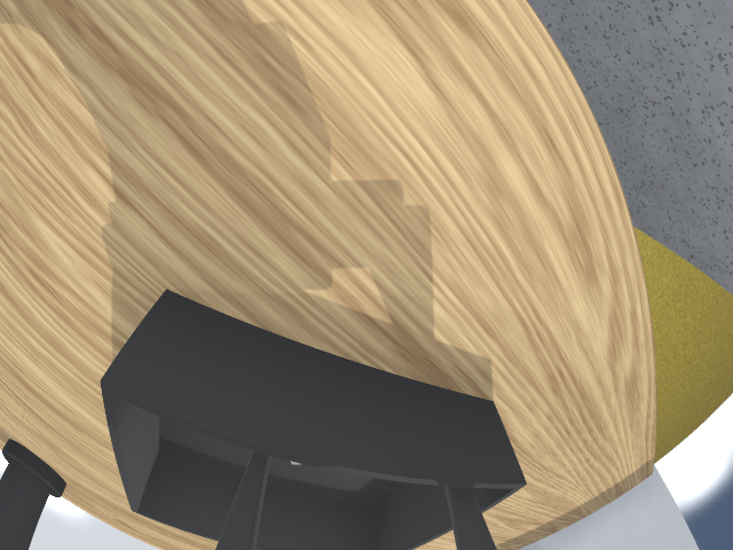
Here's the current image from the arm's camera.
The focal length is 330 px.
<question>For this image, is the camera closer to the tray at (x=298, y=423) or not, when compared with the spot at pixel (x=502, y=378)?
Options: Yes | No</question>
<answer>Yes</answer>
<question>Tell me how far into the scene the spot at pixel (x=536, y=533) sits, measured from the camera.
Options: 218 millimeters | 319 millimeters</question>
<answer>319 millimeters</answer>
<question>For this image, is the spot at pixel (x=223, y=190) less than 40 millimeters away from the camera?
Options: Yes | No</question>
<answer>No</answer>
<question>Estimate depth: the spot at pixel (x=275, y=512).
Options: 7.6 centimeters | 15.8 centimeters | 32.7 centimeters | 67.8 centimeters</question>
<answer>15.8 centimeters</answer>
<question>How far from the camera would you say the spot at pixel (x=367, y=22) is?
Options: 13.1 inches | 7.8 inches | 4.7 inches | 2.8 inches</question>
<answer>2.8 inches</answer>
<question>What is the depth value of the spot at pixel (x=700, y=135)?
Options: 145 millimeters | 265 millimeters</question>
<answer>265 millimeters</answer>
